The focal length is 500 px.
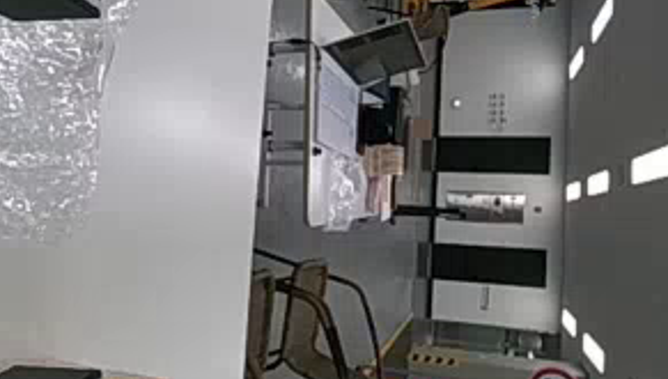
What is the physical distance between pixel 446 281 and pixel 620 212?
3.820 metres

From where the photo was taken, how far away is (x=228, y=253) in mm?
628

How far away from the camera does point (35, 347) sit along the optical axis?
0.361m

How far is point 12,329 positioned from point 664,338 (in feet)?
17.240

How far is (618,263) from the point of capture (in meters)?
5.827

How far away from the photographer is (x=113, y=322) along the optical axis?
43.7 cm

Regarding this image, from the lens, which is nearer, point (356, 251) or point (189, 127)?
point (189, 127)

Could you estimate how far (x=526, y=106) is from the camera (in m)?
8.588

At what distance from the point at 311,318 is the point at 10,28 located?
1803 millimetres

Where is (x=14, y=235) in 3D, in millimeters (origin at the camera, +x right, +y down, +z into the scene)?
(-215, 31, 335)

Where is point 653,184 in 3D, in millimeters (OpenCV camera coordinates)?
(3165, -46, 4886)

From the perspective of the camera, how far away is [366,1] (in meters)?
4.491

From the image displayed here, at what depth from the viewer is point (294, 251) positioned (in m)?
3.387

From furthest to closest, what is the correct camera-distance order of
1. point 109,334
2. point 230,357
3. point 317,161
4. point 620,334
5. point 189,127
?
point 620,334
point 317,161
point 230,357
point 189,127
point 109,334

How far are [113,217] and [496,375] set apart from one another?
8192 mm

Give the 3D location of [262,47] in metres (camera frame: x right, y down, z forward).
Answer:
(-0.101, -0.202, 0.707)

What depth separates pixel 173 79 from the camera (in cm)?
51.1

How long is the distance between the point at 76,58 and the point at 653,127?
574.1 cm

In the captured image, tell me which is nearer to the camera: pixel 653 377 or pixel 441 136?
pixel 653 377

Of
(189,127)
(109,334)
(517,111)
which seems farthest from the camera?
(517,111)

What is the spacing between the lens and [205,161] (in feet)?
1.878

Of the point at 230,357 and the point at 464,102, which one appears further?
the point at 464,102

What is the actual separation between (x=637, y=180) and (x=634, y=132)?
57.1 centimetres
